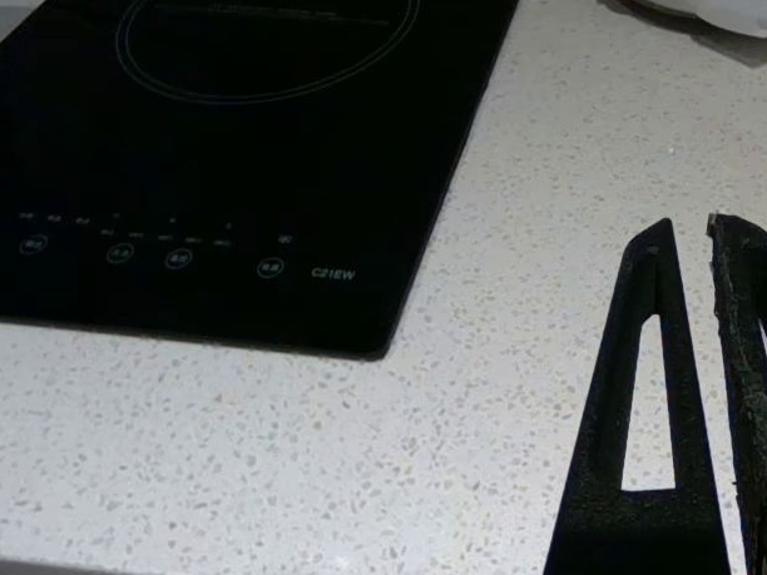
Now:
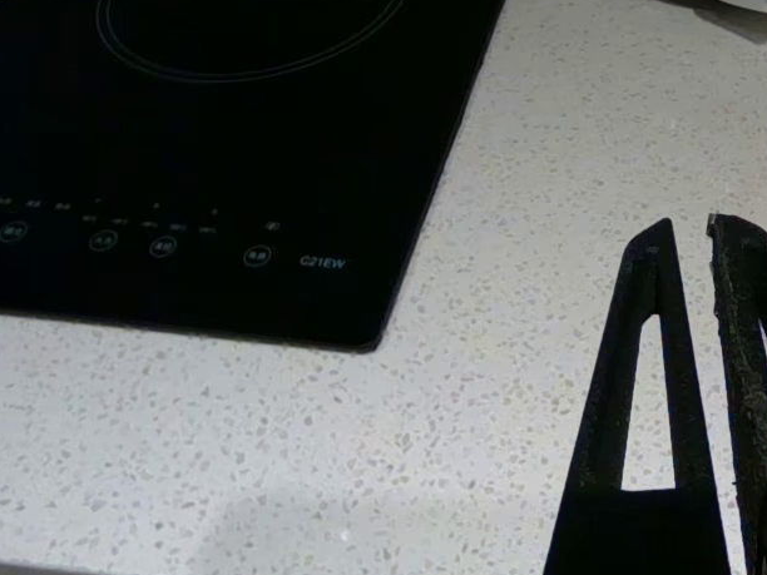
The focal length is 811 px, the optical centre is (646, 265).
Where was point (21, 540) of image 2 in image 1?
[38, 539]
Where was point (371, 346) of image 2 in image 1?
[379, 354]
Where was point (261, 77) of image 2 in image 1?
[273, 99]
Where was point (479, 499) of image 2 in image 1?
[483, 499]
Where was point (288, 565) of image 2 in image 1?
[297, 563]
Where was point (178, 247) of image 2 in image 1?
[193, 259]
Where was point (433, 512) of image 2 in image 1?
[438, 513]
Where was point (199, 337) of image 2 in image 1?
[213, 345]
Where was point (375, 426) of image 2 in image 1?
[382, 430]
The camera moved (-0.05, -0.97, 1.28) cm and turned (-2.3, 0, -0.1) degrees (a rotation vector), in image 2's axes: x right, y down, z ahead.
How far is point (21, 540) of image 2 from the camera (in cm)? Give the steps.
Match in image 1: (38, 539)
Lens distortion: too large to triangulate
Depth by eye ~ 29.7 cm
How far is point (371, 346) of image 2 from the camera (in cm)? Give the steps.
Match in image 1: (379, 354)
Lens distortion: small
Without the rotation = (379, 354) rotated by (2.3, 0, 0.1) degrees = (380, 321)
Shift in y = 321 - 346 = -25 px
Pixels from centre = 321 - 265 = 56 px
Depth = (focal length * move down - pixels from centre * move ahead) / shift = (811 * (-0.97) - 56 * 1.28) / (-25) = (-786.67 - 71.68) / (-25) = -858.35 / (-25) = 34.3 cm
